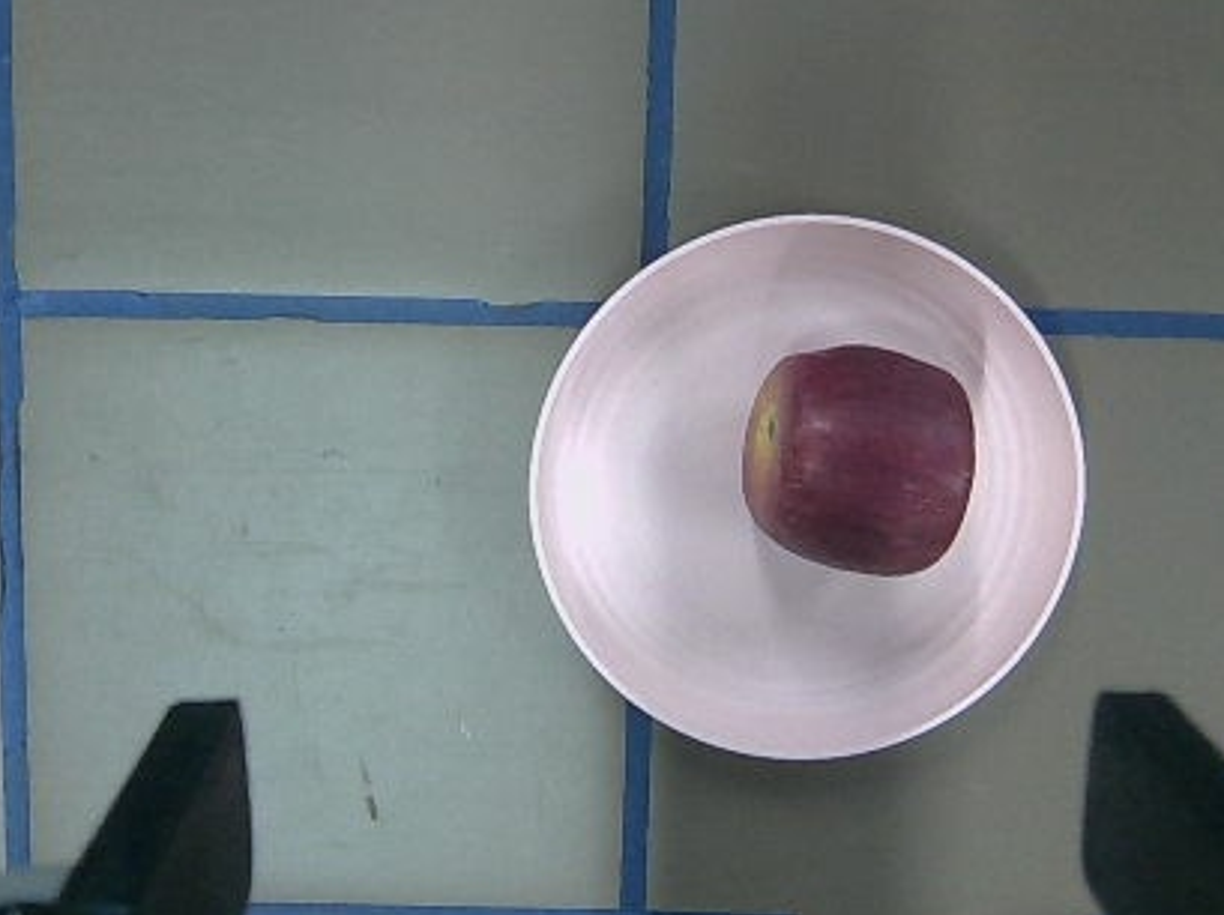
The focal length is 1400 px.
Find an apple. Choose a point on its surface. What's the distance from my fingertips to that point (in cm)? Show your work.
Where the fingertips would meet: pixel (663, 732), depth ≈ 15.9 cm
Apple: pixel (866, 461), depth ≈ 43.7 cm
Forward = object depth - fingertip depth = 43.7 - 15.9 = 27.8 cm
Right of the fingertips ≈ 8.3 cm
Down from the fingertips ≈ -1.7 cm
Straight-line distance = sqrt(forward^2 + right^2 + down^2) = sqrt(27.8^2 + 8.3^2 + (-1.7)^2) = 29.1 cm
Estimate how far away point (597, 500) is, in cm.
51.6
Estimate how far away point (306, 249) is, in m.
0.515
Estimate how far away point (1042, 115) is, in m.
0.507
